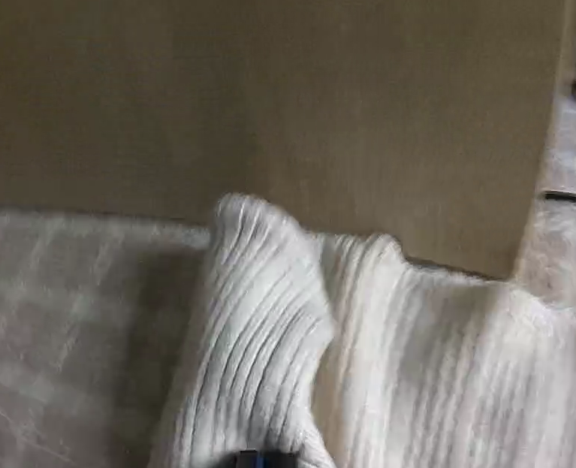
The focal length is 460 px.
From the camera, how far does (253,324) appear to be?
12.5 cm

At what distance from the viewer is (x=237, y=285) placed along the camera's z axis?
13.2cm

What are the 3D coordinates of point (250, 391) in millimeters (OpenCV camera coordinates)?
(-10, 41, 115)

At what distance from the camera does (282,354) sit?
0.120m

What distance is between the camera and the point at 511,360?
12.9cm

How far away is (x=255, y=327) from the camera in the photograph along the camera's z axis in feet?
0.409

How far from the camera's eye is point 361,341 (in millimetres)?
136

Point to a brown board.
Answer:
(157, 31)

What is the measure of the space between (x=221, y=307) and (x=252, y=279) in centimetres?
1.3

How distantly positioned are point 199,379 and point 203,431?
0.014 m

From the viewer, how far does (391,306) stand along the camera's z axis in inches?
5.87

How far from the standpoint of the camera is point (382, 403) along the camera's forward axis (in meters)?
0.127

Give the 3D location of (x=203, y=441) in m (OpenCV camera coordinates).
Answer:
(-0.022, 0.053, 0.109)
